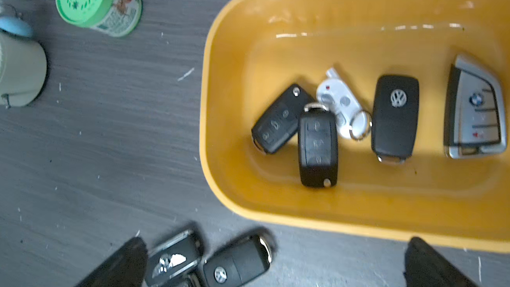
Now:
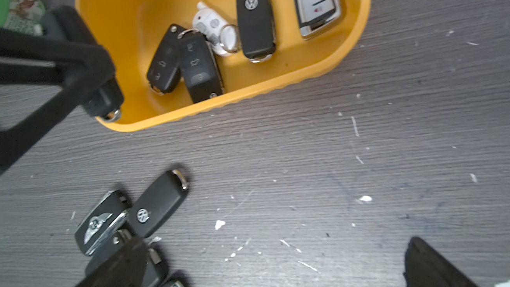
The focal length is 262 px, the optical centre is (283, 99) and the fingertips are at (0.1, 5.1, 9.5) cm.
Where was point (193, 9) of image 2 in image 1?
[321, 72]
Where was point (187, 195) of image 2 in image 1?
[270, 267]
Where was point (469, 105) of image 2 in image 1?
out of view
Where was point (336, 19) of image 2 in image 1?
[496, 153]
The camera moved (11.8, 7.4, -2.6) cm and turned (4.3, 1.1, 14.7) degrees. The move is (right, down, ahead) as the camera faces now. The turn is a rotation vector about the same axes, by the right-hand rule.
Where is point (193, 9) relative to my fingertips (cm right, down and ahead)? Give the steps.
In image 1: (321, 72)
Lens distortion: small
With the camera's turn undone = (321, 72) rotated by (-4.3, -1.1, -14.7) degrees = (310, 84)
Shift in x = 310 − 193 = 117 px
Pixels from centre = 310 − 283 = 27 px
Depth = (focal length × move right − pixels from centre × move ahead) / shift = (262 × 11.8 − 27 × (-2.6)) / 117 = (3091.6 − (-70.2)) / 117 = 3161.8 / 117 = 27.0 cm
Right of the camera ≈ -9.3 cm
Down from the camera ≈ -8.7 cm
From the fingertips = (right, down, depth) − fingertips = (-9.3, -8.7, 27.0) − (0.1, 5.1, 9.5) = (-9.4, -13.8, 17.5) cm
Between the fingers? no
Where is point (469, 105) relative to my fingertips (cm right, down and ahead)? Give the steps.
In image 1: out of view, so can't triangulate
Depth ≈ 20.3 cm
Right of the camera = (x − centre x) × depth / focal length = (469 − 283) × 20.3 / 262 = 14.4 cm
Down from the camera = (y − centre y) × depth / focal length = (105 − 99) × 20.3 / 262 = 0.5 cm
From the fingertips = (right, down, depth) − fingertips = (14.4, 0.5, 20.3) − (0.1, 5.1, 9.5) = (14.3, -4.6, 10.8) cm
Between the fingers? no
